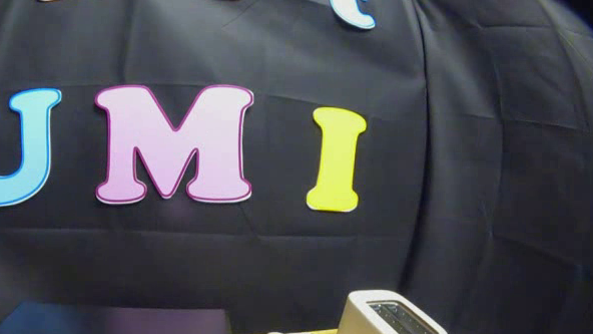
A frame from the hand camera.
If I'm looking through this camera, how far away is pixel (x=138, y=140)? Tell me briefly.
66.6 centimetres, roughly.
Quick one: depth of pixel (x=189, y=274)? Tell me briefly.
Roughly 69.8 centimetres.
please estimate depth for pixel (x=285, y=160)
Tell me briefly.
The camera is 81.4 centimetres from pixel (x=285, y=160).
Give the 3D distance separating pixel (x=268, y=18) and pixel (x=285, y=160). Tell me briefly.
Estimated: 46.2 centimetres.
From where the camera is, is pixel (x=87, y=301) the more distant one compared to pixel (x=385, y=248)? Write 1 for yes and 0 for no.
0
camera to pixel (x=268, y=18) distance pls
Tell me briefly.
Roughly 82.8 centimetres from the viewpoint.
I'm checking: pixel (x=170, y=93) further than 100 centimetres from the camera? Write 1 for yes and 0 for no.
0
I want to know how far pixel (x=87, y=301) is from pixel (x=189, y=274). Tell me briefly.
Around 26.8 centimetres.
